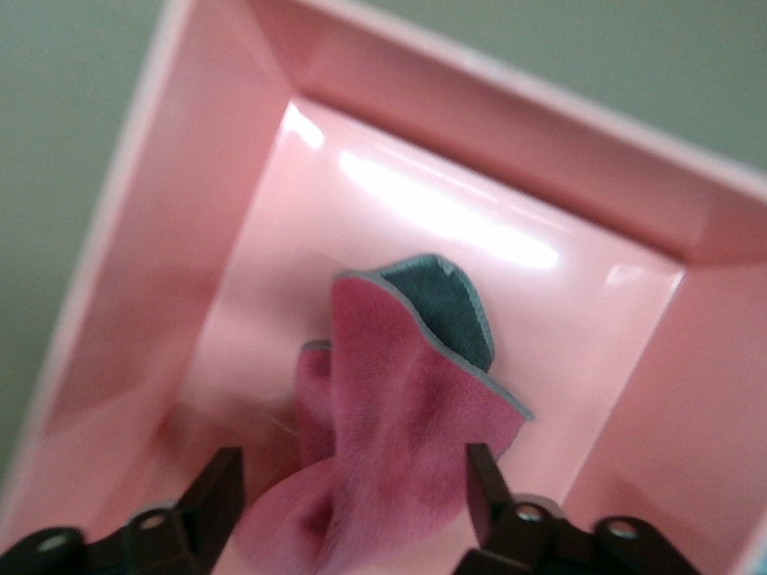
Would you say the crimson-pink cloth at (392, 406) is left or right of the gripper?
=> right
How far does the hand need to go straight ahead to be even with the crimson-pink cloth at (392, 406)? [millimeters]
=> about 52 mm
